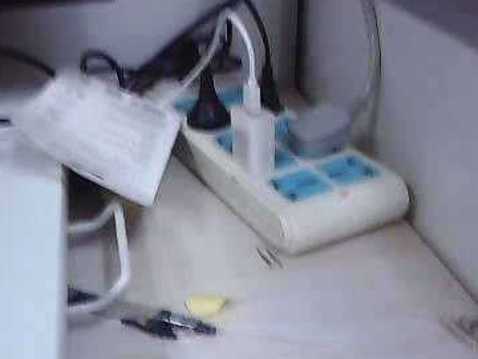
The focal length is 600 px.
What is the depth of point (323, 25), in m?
0.54
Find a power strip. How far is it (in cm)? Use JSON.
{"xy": [290, 174], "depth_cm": 41.5}
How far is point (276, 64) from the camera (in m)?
0.62
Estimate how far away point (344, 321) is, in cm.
34.0
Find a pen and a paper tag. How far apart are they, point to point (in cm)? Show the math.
Pen: at (170, 322), depth: about 34.5 cm
Paper tag: at (97, 134), depth: about 42.2 cm
Offset across the image: about 13.3 cm
Depth offset = 42.2 - 34.5 = 7.7 cm
Straight-line distance = sqrt(offset across the image^2 + depth offset^2) = sqrt(13.3^2 + 7.7^2) = 15.4 cm
